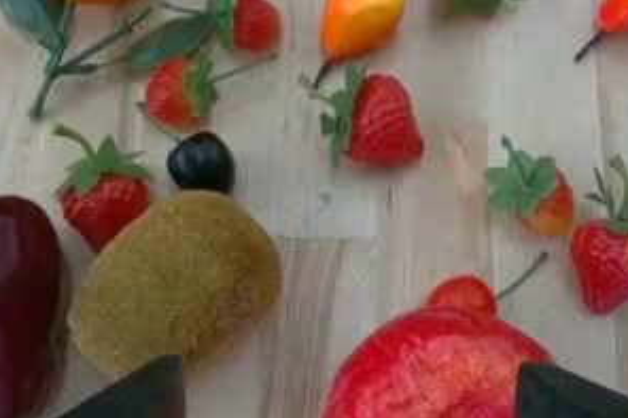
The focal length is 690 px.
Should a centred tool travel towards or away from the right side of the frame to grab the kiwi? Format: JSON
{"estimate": "away from"}

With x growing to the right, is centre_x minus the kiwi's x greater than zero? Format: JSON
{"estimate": "yes"}

